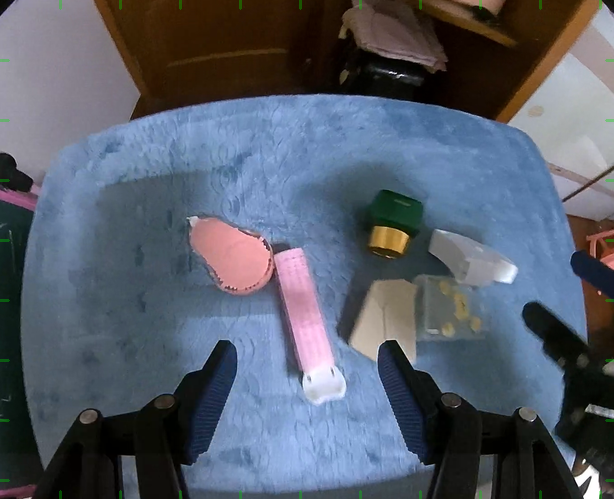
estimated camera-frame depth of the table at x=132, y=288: 194mm
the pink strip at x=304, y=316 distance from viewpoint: 176mm
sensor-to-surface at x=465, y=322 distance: 172mm
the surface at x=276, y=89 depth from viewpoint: 1098mm
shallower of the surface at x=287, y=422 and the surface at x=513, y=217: the surface at x=287, y=422
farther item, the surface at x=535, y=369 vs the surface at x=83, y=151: the surface at x=83, y=151
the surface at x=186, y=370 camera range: 179mm
